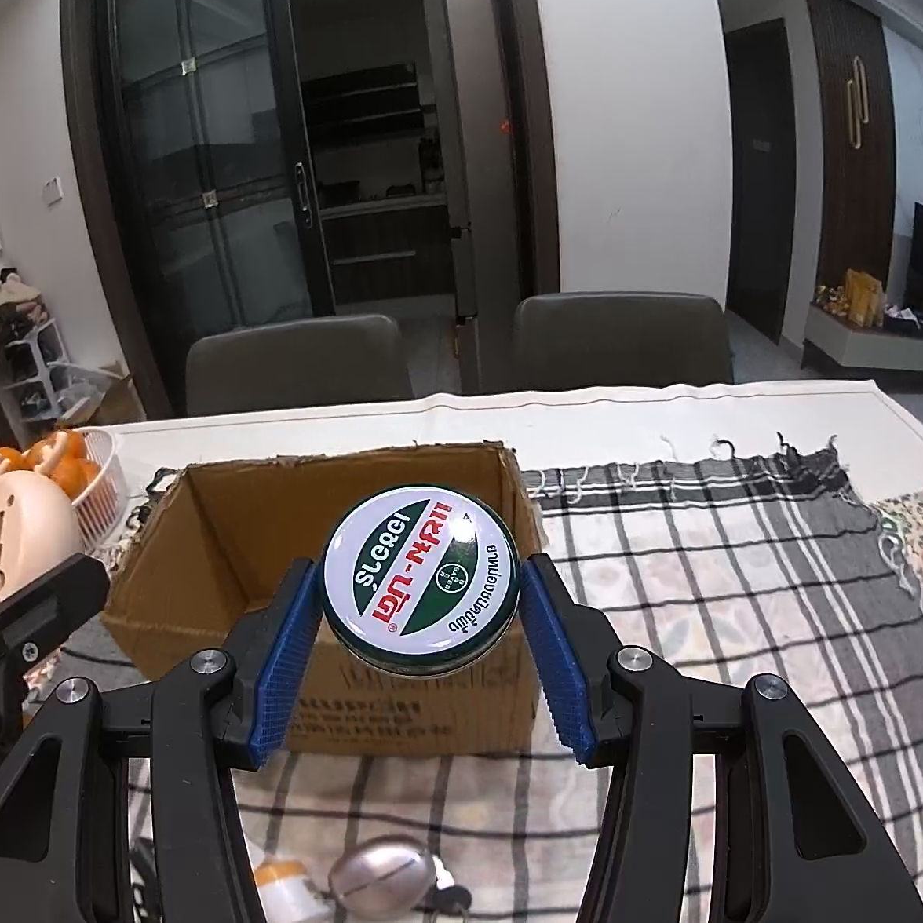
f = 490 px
The distance between the camera and the cardboard box near [217, 545] comes out to 35.7 cm.
The real width of the green-lidded tin near [421, 584] is roughly 4.5 cm.
The green-lidded tin near [421, 584] and the cardboard box near [217, 545] are 30.3 cm apart.
Measured from the camera, the green-lidded tin near [421, 584] is 10.6 cm away.
